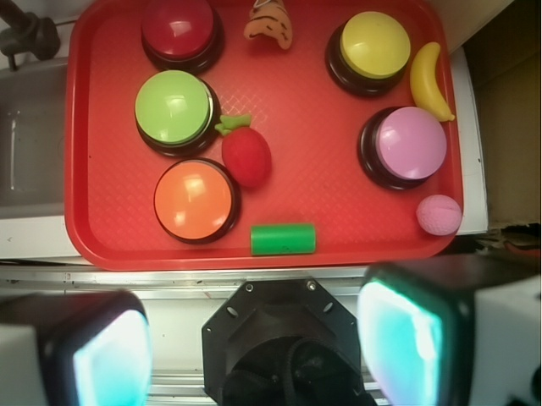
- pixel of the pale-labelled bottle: No pale-labelled bottle in this image.
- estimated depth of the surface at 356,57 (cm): 26.9
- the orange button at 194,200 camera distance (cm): 26.3
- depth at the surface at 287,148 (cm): 29.6
